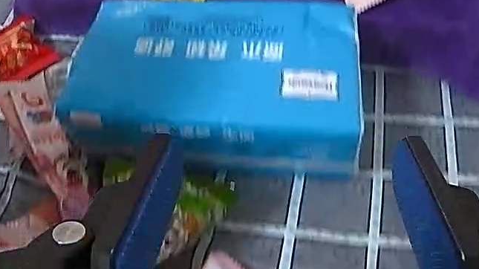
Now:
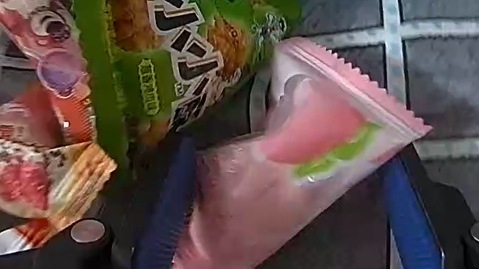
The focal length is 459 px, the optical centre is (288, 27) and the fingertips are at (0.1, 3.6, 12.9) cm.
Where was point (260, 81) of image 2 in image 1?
[203, 242]
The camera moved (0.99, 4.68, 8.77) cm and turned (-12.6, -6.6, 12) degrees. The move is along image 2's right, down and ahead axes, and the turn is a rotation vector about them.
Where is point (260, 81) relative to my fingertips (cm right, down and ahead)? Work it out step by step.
Same point in image 1: (203, 242)
Lens distortion: too large to triangulate
Depth ≈ 14.3 cm
Right of the camera = (x − centre x) × depth / focal length = (260 − 288) × 14.3 / 459 = -0.9 cm
Down from the camera = (y − centre y) × depth / focal length = (81 − 27) × 14.3 / 459 = 1.7 cm
Offset = (right, down, depth) − fingertips = (-0.9, 1.7, 14.3) − (0.1, 3.6, 12.9) = (-1.0, -1.9, 1.4) cm
Between the fingers? no
